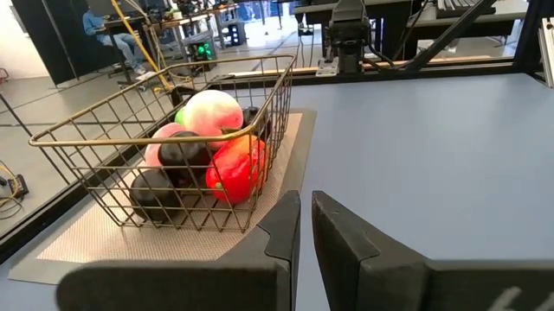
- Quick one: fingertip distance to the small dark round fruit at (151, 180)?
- That's about 252 mm.
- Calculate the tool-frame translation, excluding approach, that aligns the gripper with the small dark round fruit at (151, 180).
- Go 153 mm to the left and 73 mm down.
